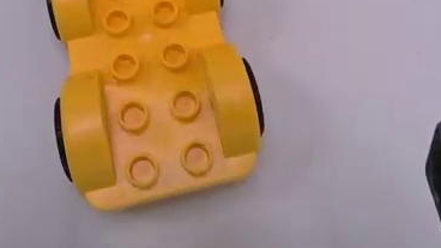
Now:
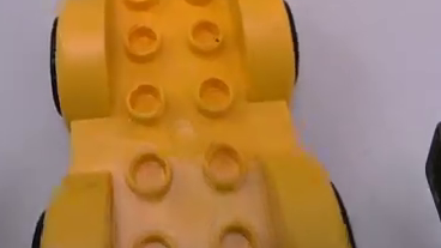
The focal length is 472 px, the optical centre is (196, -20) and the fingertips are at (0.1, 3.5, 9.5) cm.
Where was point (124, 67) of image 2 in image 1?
[99, 0]
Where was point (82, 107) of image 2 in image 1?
[73, 30]
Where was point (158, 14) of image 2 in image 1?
out of view
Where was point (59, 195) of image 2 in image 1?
[67, 86]
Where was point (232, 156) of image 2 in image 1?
[179, 50]
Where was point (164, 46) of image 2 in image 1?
out of view
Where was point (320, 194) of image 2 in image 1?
[233, 66]
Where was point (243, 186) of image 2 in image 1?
[188, 68]
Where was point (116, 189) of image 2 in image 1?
[104, 79]
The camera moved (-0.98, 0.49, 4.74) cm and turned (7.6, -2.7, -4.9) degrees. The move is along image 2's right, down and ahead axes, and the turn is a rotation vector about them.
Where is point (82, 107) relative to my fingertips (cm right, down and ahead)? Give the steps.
Match in image 1: (73, 30)
Lens distortion: small
With the camera's turn undone = (73, 30) rotated by (-7.6, 2.7, 4.9) degrees = (88, 84)
Shift in y = 84 - 107 = -23 px
Pixels from centre = 84 - (-20) = 104 px
Depth = (focal length * move down - pixels from centre * move ahead) / shift = (472 * 0.49 - 104 * 4.74) / (-23) = (231.28 - 492.96) / (-23) = -261.68 / (-23) = 11.4 cm
Right of the camera = (x - centre x) * depth / focal length = (82 - 196) * 11.4 / 472 = -2.8 cm
Down from the camera = (y - centre y) * depth / focal length = (107 - (-20)) * 11.4 / 472 = 3.1 cm
From the fingertips = (right, down, depth) - fingertips = (-2.8, 3.1, 11.4) - (0.1, 3.5, 9.5) = (-2.9, -0.4, 1.9) cm
Would the fingertips close on that exact spot? no
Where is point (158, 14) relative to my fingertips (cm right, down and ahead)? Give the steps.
Match in image 1: out of view, so can't triangulate
Depth: about 12.8 cm
Right of the camera = (x - centre x) * depth / focal length = (158 - 196) * 12.8 / 472 = -1.0 cm
Down from the camera = (y - centre y) * depth / focal length = (14 - (-20)) * 12.8 / 472 = 0.9 cm
From the fingertips = (right, down, depth) - fingertips = (-1.0, 0.9, 12.8) - (0.1, 3.5, 9.5) = (-1.1, -2.6, 3.3) cm
Would the fingertips close on that exact spot? no
